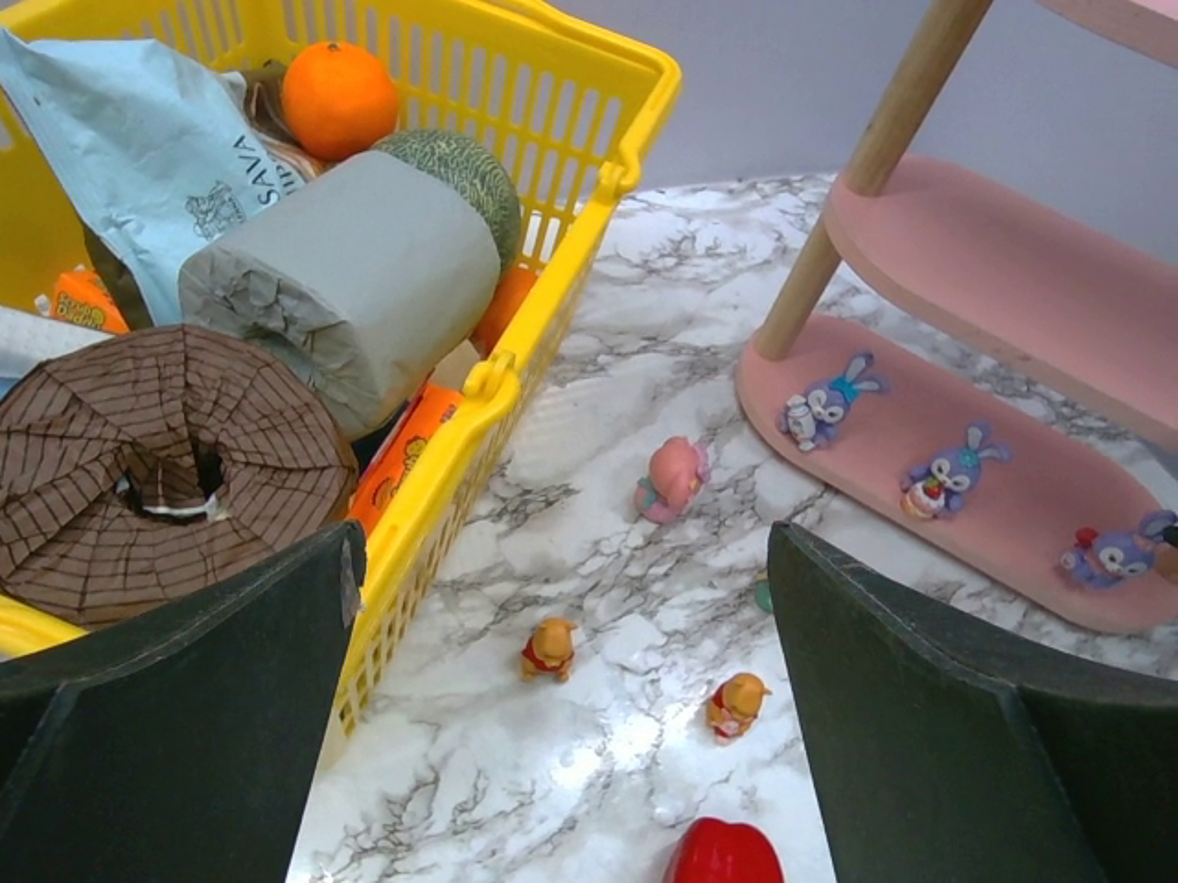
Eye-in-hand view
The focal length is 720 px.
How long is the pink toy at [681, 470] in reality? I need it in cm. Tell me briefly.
close to 6.6 cm

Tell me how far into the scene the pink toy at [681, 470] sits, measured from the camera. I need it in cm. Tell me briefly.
Estimated at 49.9 cm.

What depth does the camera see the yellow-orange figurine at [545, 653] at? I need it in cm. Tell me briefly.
That's 42.3 cm.

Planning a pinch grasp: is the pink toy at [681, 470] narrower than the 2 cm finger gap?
Nope

